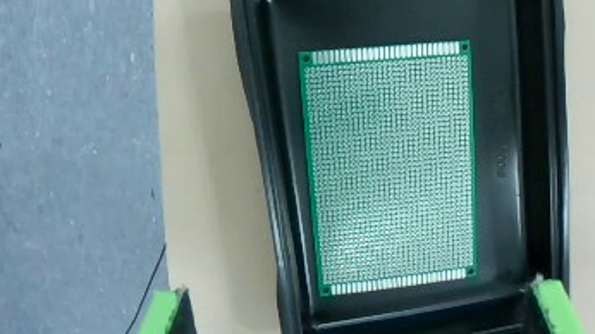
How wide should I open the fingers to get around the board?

3.1 inches

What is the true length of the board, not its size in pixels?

4.6 inches

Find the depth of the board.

11.3 inches

